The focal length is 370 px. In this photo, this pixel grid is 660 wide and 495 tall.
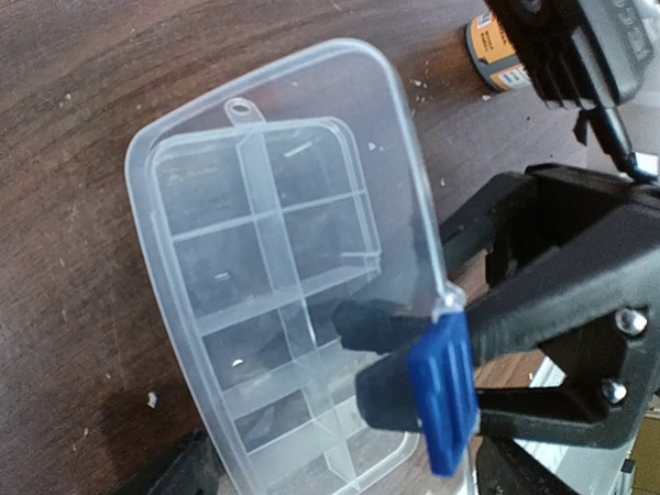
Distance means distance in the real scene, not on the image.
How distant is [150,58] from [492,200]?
0.395 ft

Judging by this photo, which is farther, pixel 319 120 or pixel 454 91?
pixel 454 91

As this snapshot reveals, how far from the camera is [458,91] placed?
0.18m

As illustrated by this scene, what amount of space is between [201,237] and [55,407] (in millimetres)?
68

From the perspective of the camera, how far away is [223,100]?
111 millimetres

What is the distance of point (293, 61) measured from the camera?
4.97 inches

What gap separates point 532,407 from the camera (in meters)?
0.08

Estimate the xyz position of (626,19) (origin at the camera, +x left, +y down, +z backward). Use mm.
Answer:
(-66, -53, -54)

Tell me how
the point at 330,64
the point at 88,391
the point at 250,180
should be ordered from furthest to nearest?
the point at 330,64
the point at 250,180
the point at 88,391

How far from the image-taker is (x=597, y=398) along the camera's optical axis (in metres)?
0.07

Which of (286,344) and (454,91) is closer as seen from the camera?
(286,344)

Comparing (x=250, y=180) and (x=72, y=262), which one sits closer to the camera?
(x=72, y=262)

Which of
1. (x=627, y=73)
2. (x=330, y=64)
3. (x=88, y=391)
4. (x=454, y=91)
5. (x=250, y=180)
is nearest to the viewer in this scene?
(x=627, y=73)

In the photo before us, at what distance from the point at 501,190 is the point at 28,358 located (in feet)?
0.51

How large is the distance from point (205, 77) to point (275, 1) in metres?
0.05

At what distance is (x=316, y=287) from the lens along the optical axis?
0.12 metres

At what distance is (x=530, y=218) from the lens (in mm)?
114

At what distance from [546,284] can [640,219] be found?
0.03 metres

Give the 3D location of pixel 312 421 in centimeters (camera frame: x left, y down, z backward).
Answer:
(0.7, 6.3, -12.4)

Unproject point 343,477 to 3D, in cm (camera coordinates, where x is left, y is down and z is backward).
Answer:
(-0.5, 9.3, -13.0)

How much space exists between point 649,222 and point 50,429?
0.530ft

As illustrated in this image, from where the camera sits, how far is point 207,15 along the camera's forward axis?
109mm

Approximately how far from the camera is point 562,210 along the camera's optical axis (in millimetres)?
100
